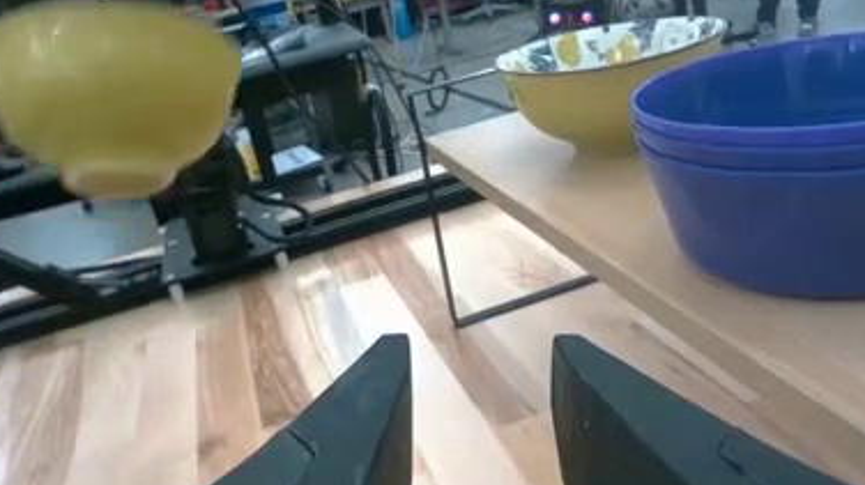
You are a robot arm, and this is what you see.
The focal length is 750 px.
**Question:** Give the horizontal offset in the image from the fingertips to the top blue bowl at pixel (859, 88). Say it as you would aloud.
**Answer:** right: sixteen centimetres

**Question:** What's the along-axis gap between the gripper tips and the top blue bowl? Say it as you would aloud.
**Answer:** eighteen centimetres

